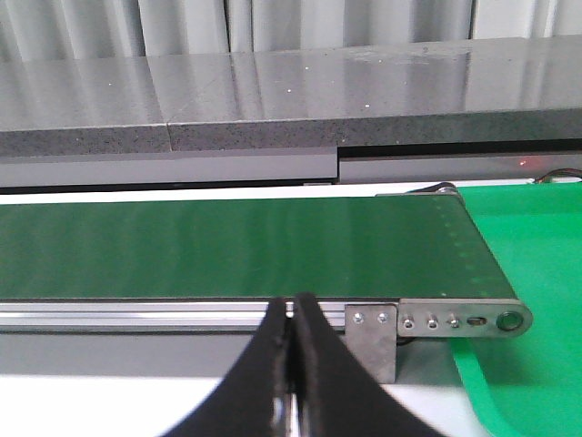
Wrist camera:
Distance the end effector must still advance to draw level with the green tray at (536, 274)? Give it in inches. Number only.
10.6
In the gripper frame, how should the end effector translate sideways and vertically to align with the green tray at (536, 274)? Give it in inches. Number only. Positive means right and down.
8.7, 5.1
